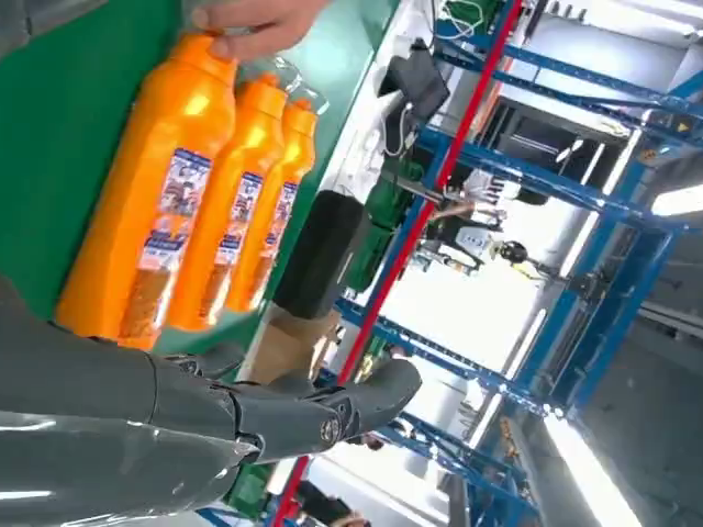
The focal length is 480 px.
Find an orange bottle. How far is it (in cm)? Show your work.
Pixel: (180, 123)
Edges: (111, 173), (198, 205)
Apparent size = √((198 - 111)² + (205 - 173)²) = 93 px
True size ≈ 7.3 cm
Distance from the camera = focal length × true size / apparent size = 480 × 7.3 / 93 = 37.7 cm
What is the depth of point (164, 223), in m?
0.389
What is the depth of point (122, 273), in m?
0.380
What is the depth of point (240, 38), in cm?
36.4
